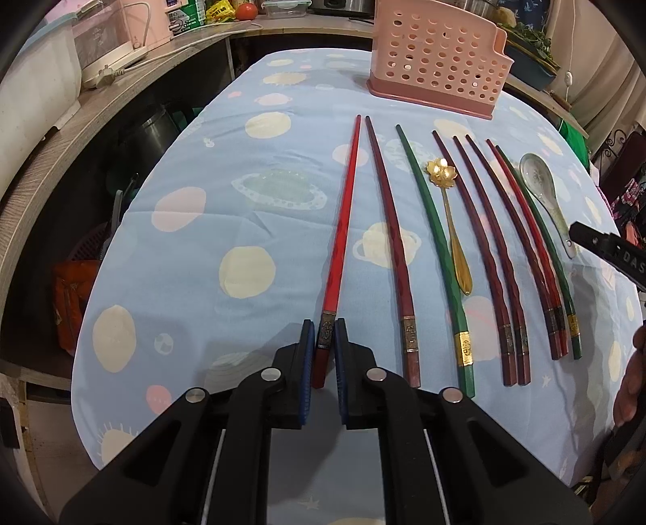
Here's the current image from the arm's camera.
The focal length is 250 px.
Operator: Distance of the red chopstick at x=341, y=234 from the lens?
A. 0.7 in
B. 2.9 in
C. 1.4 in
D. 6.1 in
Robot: D. 6.1 in
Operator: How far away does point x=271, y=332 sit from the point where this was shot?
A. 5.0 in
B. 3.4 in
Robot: A. 5.0 in
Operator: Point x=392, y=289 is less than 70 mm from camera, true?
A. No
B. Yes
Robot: A. No
